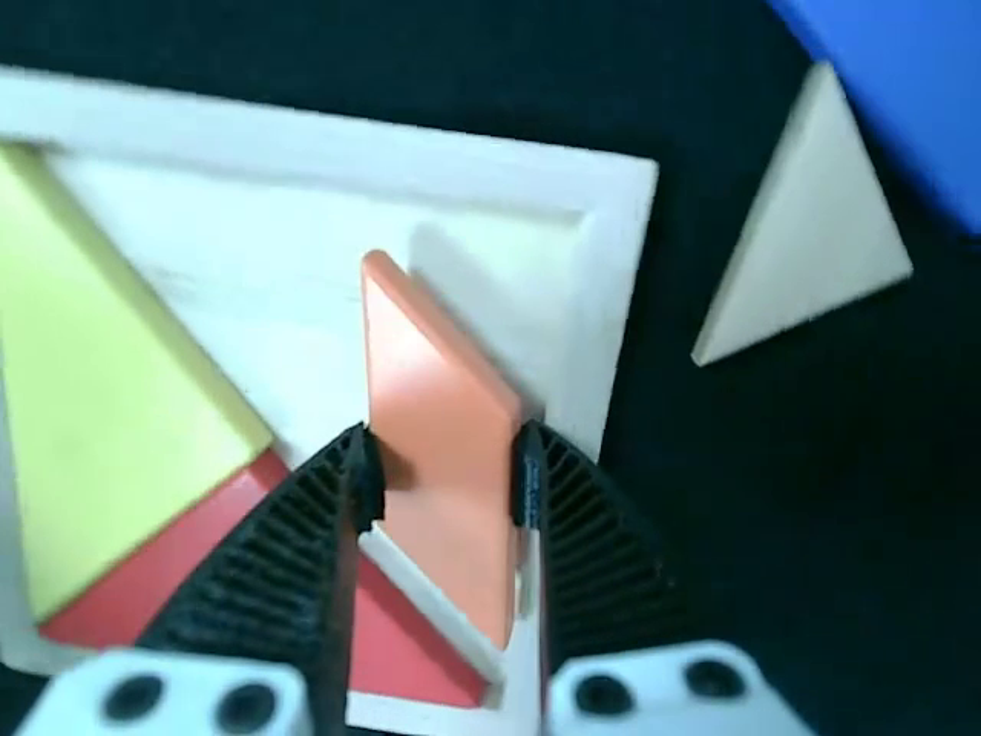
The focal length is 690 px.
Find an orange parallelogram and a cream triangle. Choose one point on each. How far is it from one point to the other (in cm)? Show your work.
Orange parallelogram: pixel (433, 361), depth ≈ 12.3 cm
Cream triangle: pixel (805, 230), depth ≈ 11.5 cm
Offset in the image plane ≈ 6.5 cm
Depth offset = 12.3 − 11.5 = 0.8 cm
Straight-line distance = √(offset in the image plane² + depth offset²) = √(6.5² + 0.8²) = 6.5 cm
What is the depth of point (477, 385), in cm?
12.2
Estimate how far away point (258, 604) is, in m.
0.088
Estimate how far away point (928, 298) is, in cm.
12.0
